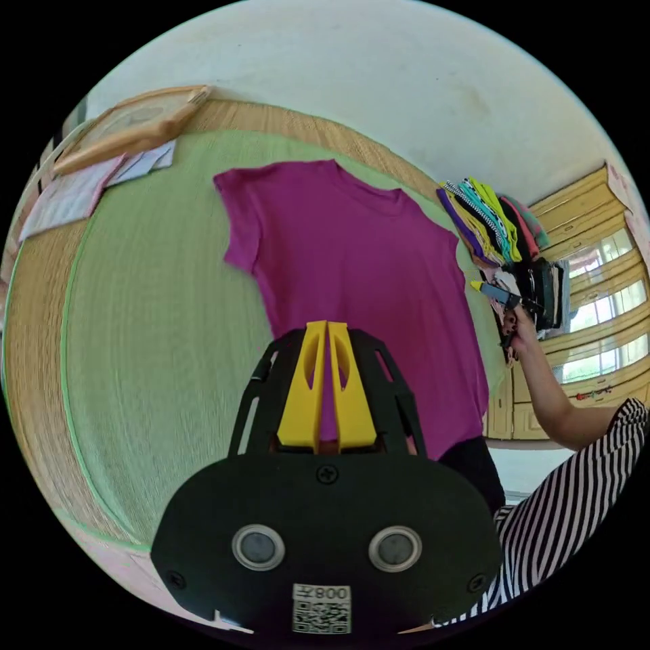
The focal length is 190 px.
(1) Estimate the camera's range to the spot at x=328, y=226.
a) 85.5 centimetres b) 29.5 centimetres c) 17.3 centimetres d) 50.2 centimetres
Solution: b)
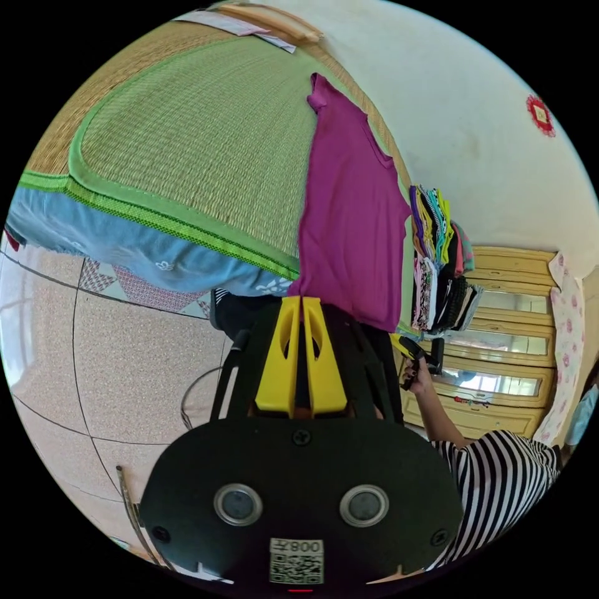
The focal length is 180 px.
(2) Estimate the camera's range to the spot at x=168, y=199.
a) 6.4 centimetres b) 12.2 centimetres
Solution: b)
